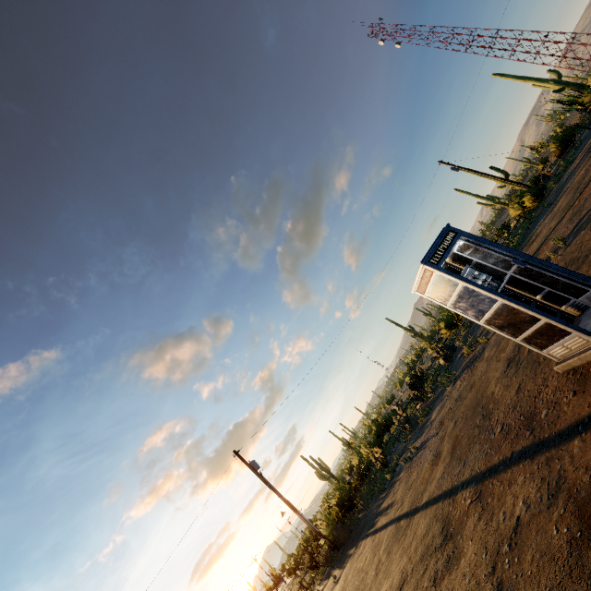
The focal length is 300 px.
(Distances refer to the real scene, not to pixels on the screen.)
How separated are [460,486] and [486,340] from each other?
743cm

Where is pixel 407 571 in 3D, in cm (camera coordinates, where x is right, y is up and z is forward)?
(231, -567, 608)

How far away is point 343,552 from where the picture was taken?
1443 cm

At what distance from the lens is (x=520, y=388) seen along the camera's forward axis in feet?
20.2

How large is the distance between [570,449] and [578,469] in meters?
0.43

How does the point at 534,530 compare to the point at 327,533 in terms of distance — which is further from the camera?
the point at 327,533

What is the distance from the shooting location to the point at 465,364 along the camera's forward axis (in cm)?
1309

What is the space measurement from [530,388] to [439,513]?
10.7ft

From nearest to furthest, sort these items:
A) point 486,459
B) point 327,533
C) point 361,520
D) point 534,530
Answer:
point 534,530 < point 486,459 < point 361,520 < point 327,533

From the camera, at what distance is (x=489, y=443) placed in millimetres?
5965

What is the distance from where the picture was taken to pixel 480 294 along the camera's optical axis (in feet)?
15.7

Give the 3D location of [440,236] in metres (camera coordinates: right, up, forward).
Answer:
(2.56, 1.04, 5.24)

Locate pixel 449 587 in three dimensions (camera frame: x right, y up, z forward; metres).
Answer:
(2.27, -4.31, 4.36)

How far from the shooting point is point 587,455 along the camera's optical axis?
3.32 m

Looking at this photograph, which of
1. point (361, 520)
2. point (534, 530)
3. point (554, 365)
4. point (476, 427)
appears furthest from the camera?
point (361, 520)

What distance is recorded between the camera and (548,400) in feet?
15.7

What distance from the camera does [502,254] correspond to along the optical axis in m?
4.89

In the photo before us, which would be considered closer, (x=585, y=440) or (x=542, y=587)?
(x=542, y=587)

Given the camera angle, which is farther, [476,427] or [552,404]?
[476,427]

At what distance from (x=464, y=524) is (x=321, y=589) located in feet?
44.9

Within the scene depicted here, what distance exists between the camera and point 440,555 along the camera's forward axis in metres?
5.19

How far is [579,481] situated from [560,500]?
12.1 inches

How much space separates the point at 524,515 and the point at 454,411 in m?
7.29
